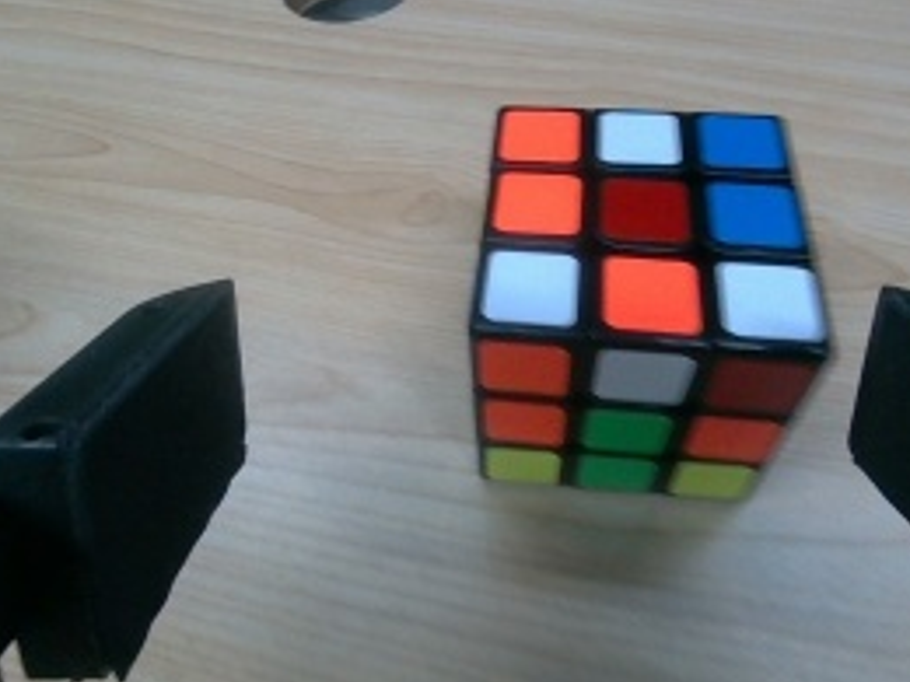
* **estimated width of the cube seen at 649,320:** 6 cm.
* **camera-to-cube seen at 649,320 distance:** 12 cm.
